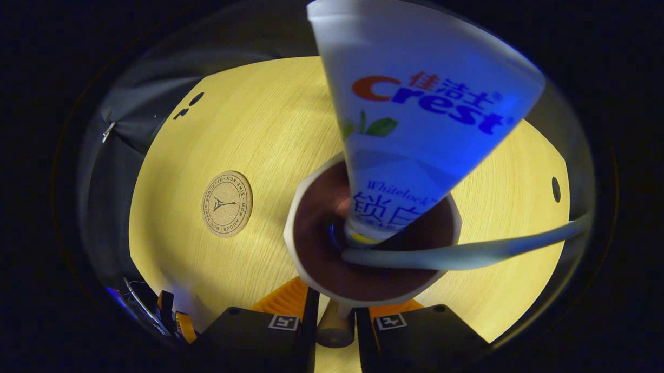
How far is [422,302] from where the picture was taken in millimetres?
128

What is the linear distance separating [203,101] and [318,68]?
0.290 m

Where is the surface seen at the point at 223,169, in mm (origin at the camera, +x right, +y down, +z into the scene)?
(-152, -29, 211)

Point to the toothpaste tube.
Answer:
(420, 119)

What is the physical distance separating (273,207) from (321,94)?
7.51 inches

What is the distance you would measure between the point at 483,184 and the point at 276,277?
0.272 metres

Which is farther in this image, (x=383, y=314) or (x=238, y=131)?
(x=238, y=131)

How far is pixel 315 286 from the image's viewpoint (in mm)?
71

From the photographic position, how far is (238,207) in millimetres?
190

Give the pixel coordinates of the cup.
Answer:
(316, 211)

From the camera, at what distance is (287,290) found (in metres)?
0.097

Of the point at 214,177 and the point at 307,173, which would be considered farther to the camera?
the point at 214,177

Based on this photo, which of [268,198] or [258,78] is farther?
[258,78]

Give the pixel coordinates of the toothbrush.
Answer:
(473, 251)

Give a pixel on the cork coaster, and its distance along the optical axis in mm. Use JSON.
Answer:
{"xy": [227, 204], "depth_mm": 194}

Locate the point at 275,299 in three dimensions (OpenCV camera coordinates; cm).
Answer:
(-3.6, 8.0, 8.4)

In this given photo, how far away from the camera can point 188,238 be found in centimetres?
19.2

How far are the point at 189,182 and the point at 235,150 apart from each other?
0.111m

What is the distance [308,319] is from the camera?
0.217ft

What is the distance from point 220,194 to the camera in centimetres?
20.0

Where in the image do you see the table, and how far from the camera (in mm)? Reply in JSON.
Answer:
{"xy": [257, 130], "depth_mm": 220}

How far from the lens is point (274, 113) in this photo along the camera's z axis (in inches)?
8.84
